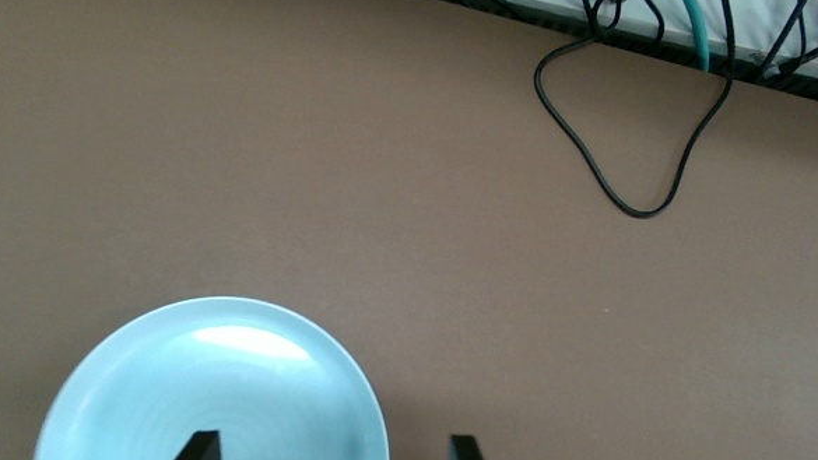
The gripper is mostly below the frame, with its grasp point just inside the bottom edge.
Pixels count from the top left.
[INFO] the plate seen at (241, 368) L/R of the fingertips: left
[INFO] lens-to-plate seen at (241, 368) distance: 0.31 meters
